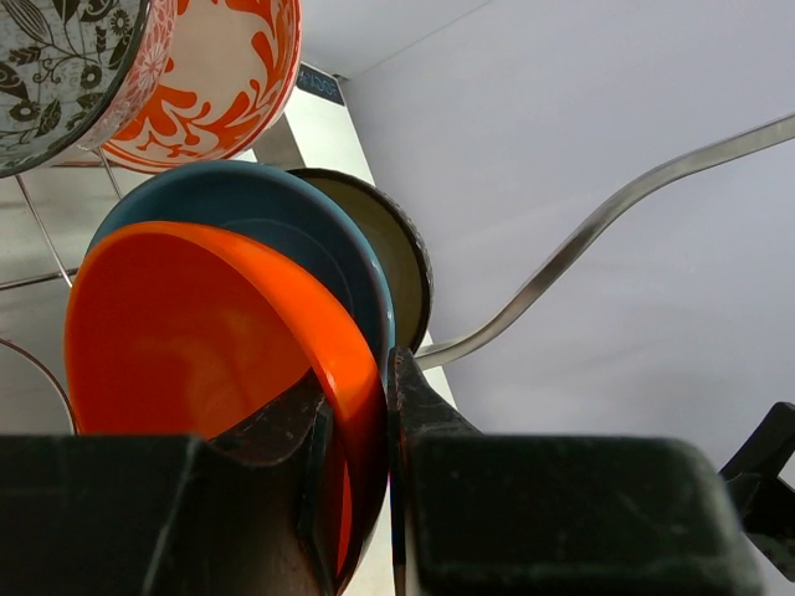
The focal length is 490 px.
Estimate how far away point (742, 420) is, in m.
0.55
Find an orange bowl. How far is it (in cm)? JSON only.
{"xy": [194, 323], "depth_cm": 16.5}
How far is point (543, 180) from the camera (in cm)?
57.0
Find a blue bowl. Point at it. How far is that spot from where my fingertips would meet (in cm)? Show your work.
Where the fingertips would meet: at (370, 357), depth ≈ 14.9 cm
Blue bowl: at (257, 201), depth ≈ 17.5 cm
Ahead = object depth − fingertip depth = 17.5 − 14.9 = 2.6 cm
Right of the fingertips ≈ -4.1 cm
Down from the fingertips ≈ -5.3 cm
Total distance = √(ahead² + right² + down²) = √(2.6² + (-4.1)² + (-5.3)²) = 7.2 cm
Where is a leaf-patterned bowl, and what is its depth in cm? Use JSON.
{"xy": [81, 61], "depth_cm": 16.8}
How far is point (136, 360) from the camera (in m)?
0.17
